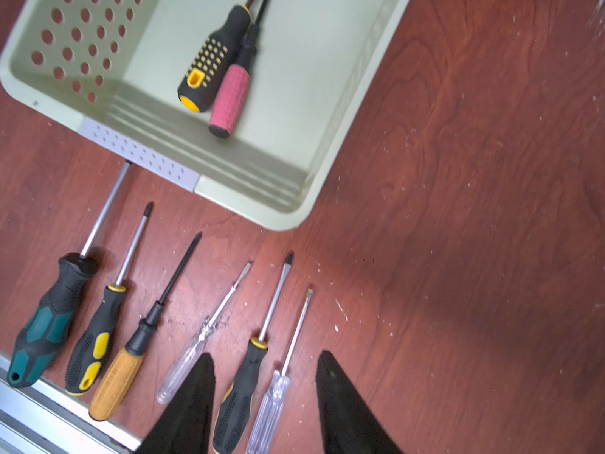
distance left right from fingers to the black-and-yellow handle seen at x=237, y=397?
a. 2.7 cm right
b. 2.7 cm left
b.

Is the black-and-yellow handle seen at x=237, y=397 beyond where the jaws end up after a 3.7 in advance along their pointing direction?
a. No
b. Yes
a.

